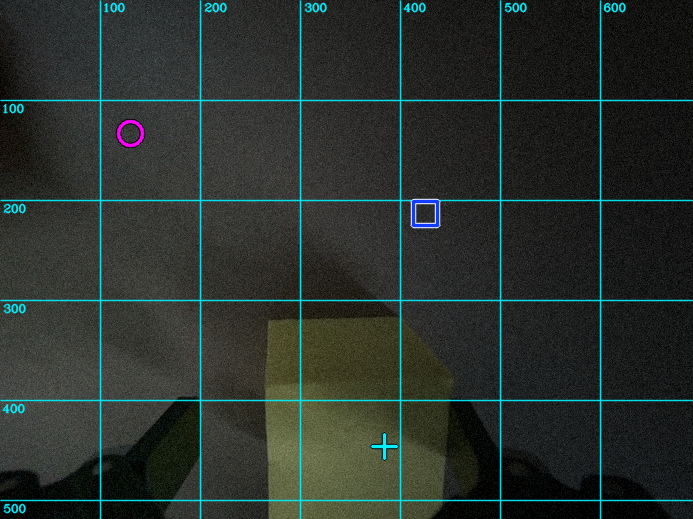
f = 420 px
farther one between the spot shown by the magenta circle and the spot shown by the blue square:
The spot shown by the blue square
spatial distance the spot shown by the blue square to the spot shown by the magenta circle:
12.3 cm
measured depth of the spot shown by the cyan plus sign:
13.5 cm
